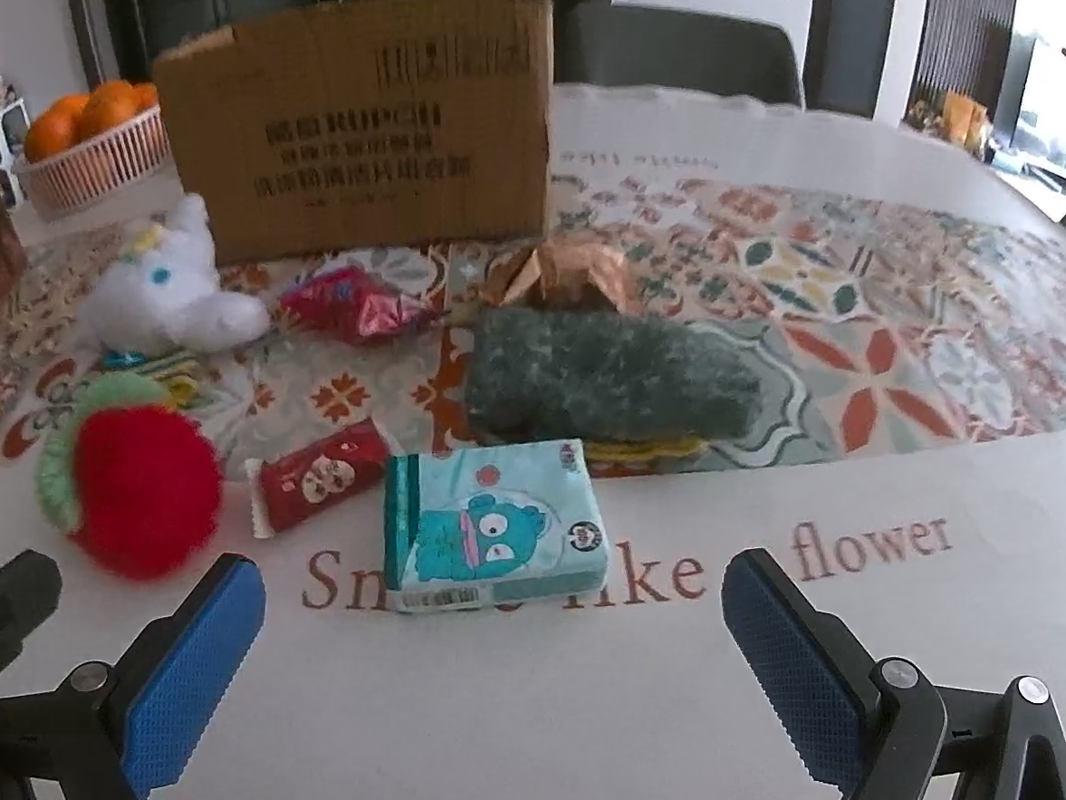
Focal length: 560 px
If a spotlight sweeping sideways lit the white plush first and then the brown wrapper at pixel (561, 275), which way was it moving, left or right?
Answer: Right.
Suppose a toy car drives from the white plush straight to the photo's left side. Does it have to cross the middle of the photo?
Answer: No.
